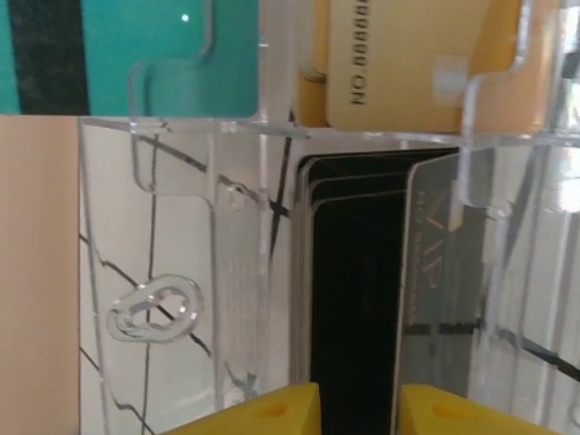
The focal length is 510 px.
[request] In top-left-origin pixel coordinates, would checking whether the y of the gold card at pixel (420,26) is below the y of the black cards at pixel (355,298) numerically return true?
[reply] yes
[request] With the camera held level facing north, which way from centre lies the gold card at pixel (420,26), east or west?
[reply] east
